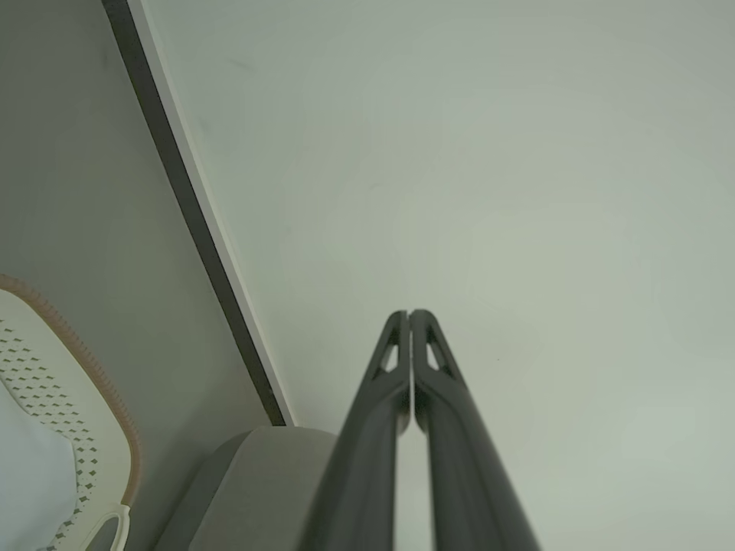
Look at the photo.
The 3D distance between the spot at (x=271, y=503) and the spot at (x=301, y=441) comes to 0.123 m.
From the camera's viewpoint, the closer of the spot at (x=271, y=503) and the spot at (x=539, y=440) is the spot at (x=271, y=503).
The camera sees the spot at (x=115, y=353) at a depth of 0.587 m.
